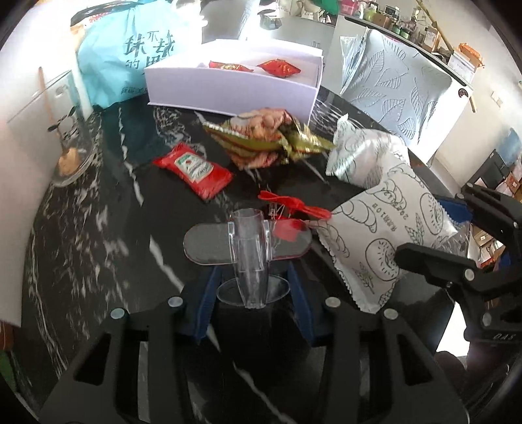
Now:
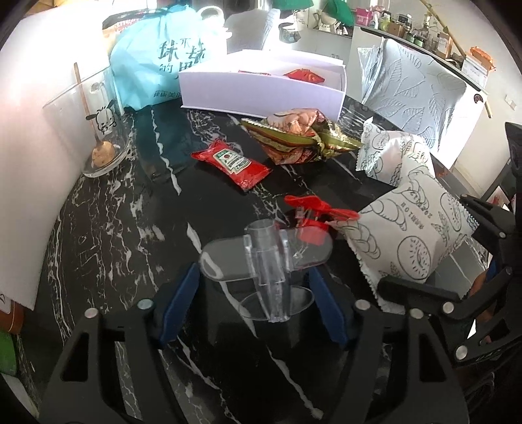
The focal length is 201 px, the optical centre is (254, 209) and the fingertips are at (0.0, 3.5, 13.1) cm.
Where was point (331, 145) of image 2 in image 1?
[300, 148]
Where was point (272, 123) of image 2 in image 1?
[235, 126]
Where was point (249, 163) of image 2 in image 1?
[211, 168]
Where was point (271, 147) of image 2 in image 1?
[233, 152]
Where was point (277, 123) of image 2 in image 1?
[240, 126]
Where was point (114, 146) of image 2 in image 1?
[80, 152]
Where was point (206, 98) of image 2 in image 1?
[172, 95]
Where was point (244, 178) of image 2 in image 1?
[206, 187]
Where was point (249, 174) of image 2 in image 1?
[211, 182]
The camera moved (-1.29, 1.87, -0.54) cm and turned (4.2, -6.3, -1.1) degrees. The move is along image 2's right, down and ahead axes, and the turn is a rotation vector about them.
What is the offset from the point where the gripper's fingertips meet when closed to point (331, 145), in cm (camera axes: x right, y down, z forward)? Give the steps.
In image 1: (300, 148)
Lens distortion: too large to triangulate
Depth ≈ 16.8 cm
Right of the camera ≈ 7.1 cm
Down from the camera ≈ -5.8 cm
Offset = (right, down, depth) − fingertips = (7.1, -5.8, 16.8) − (0.0, 3.5, 13.1) = (7.1, -9.3, 3.7) cm
Between the fingers? no
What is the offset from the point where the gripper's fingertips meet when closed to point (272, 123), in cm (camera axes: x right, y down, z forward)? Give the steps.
In image 1: (235, 126)
Lens distortion: small
Corrected for the turn = (235, 126) rotated by (-4.2, 6.3, 1.1) degrees = (259, 143)
Disparity in y = 143 − 123 = 20 px
Pixels from centre = 143 − 209 = -66 px
Depth = (focal length × move down − pixels from centre × move ahead) / disparity = (201 × 1.87 − (-66) × (-0.54)) / 20 = (375.87 − 35.64) / 20 = 340.23 / 20 = 17.0 cm
Right of the camera ≈ 1.6 cm
Down from the camera ≈ -7.8 cm
Offset = (right, down, depth) − fingertips = (1.6, -7.8, 17.0) − (0.0, 3.5, 13.1) = (1.6, -11.3, 3.9) cm
Between the fingers? no
